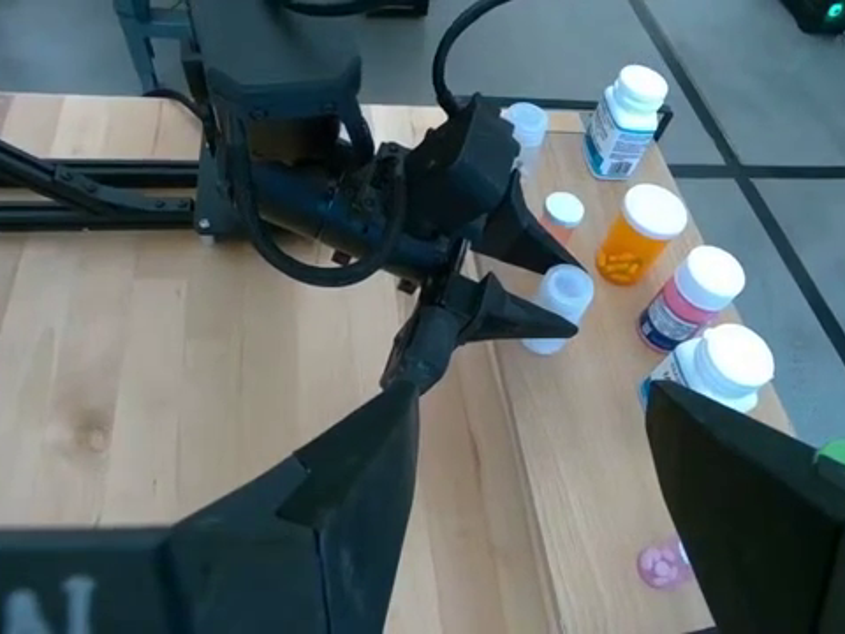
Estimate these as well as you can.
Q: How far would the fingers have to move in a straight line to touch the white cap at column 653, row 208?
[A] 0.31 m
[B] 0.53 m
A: A
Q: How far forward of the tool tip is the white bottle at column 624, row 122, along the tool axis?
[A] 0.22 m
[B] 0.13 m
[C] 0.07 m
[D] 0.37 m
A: D
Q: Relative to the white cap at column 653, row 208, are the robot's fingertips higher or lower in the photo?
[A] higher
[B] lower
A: B
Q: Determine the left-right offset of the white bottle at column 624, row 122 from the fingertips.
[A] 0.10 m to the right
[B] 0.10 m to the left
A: A
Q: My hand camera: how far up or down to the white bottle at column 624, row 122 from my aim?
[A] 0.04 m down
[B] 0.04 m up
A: B
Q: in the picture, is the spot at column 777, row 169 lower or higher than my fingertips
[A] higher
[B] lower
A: A
